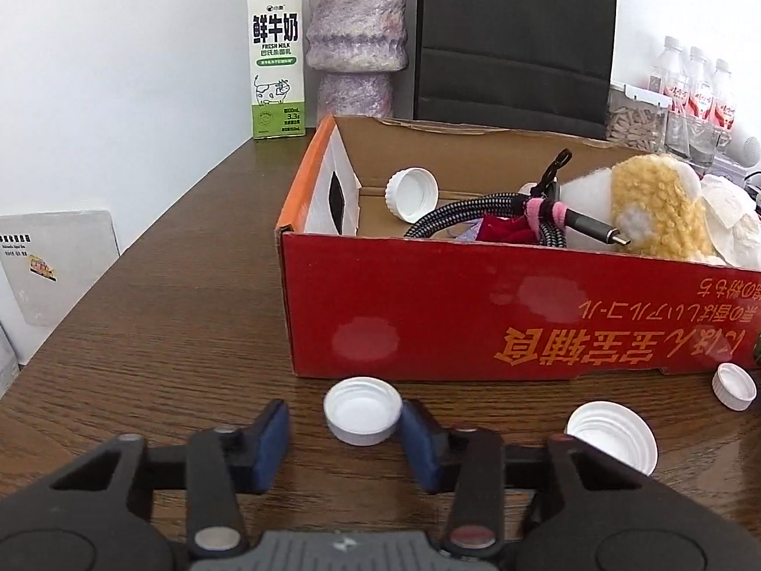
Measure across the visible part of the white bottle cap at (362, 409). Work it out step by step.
Real size ≈ 2.6 cm
Edges: (362, 377), (362, 446)
Size in pixels = 446 − 377 = 69 px
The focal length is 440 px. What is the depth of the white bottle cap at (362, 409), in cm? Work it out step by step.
Depth = focal length × real size ÷ size in pixels = 440 × 2.6 ÷ 69 = 16.6 cm
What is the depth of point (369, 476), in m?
0.153
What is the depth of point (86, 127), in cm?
67.4
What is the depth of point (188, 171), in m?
0.714
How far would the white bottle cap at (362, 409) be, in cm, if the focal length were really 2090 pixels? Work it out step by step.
Depth = focal length × real size ÷ size in pixels = 2090 × 2.6 ÷ 69 = 78.8 cm
